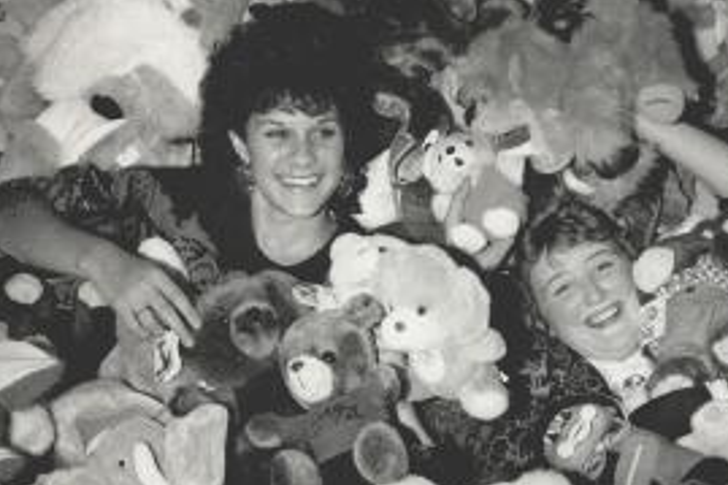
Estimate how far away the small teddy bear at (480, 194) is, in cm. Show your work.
Edges: (474, 136), (474, 256)
Physical size ~ 16.6 cm
Size in pixels = 256 - 136 = 120 px
Focal length ~ 1270 px
Distance from the camera = focal length * physical size / size in pixels = 1270 * 16.6 / 120 = 175.7 cm
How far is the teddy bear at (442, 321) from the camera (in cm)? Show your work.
Edges: (435, 245), (435, 399)
Physical size ~ 19.7 cm
Size in pixels = 399 - 245 = 154 px
Distance from the camera = focal length * physical size / size in pixels = 1270 * 19.7 / 154 = 162.5 cm
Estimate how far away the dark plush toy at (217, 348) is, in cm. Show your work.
Edges: (128, 384), (302, 306)
Physical size ~ 24.6 cm
Size in pixels = sqrt((302 - 128)**2 + (384 - 306)**2) = 191 px
Distance from the camera = focal length * physical size / size in pixels = 1270 * 24.6 / 191 = 163.6 cm
